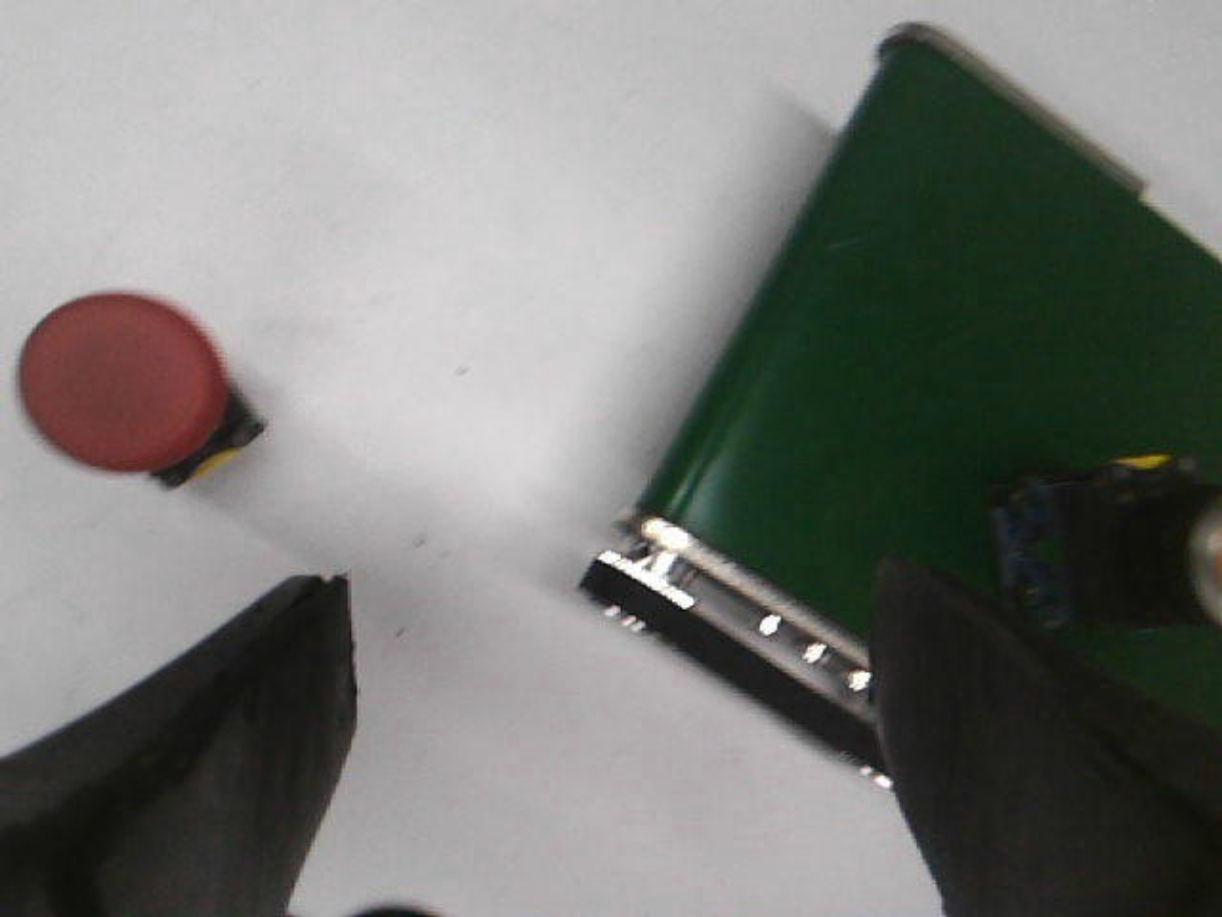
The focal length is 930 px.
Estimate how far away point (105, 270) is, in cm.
26.1
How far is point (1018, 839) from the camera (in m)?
0.08
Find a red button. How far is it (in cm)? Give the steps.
Position in the image: (121, 377)
Opposite edges: (94, 465), (150, 299)
Apparent size = √((150 - 94)² + (465 - 299)²) = 175 px
Physical size ≈ 3.5 cm
Depth = focal length · physical size / apparent size = 930 · 3.5 / 175 = 18.6 cm
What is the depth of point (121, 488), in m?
0.26
